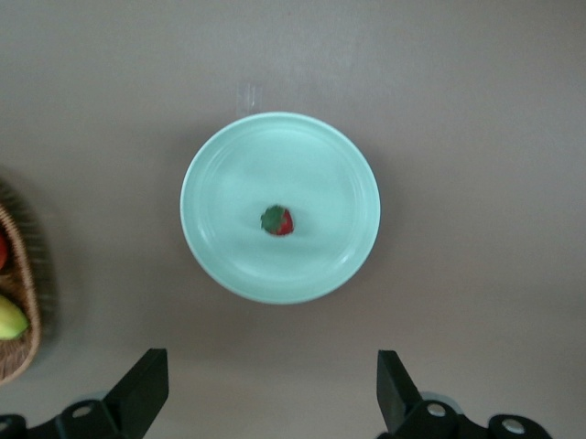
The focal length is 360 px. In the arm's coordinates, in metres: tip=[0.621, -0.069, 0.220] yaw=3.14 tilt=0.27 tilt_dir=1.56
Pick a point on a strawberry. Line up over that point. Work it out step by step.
Strawberry: pixel (276, 221)
Going straight down, the gripper lands at: (285, 215)
Gap right in the picture: about -0.009 m
Gap up in the picture: about -0.005 m
Picture right, in the arm's axes = (cos(yaw), sin(yaw)) = (cos(3.14), sin(3.14)) = (-1.000, 0.002)
Picture up, in the arm's axes = (-sin(yaw), cos(yaw)) = (-0.002, -1.000)
Move = gap right * picture right + gap up * picture up = -0.009 * (-1.000, 0.002) + (-0.005) * (-0.002, -1.000) = (0.009, 0.005) m
New position = tip + move = (0.621, -0.069) + (0.009, 0.005) = (0.630, -0.064) m
Length of the move = sqrt(0.009^2 + 0.005^2) = 0.010 m
Lined up before the move (within 0.02 m)? 0.010 < 0.02, so yes
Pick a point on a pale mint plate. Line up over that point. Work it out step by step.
Pale mint plate: pixel (289, 160)
Going straight down, the gripper lands at: (285, 215)
Gap right in the picture: about 0.006 m
Gap up in the picture: about 0.051 m
Picture right, in the arm's axes = (cos(yaw), sin(yaw)) = (cos(3.14), sin(3.14)) = (-1.000, 0.002)
Picture up, in the arm's axes = (-sin(yaw), cos(yaw)) = (-0.002, -1.000)
Move = gap right * picture right + gap up * picture up = 0.006 * (-1.000, 0.002) + 0.051 * (-0.002, -1.000) = (-0.006, -0.051) m
New position = tip + move = (0.621, -0.069) + (-0.006, -0.051) = (0.615, -0.120) m
Length of the move = sqrt((-0.006)^2 + (-0.051)^2) = 0.051 m
Lined up before the move (within 0.02 m)? 0.051 >= 0.02, so no
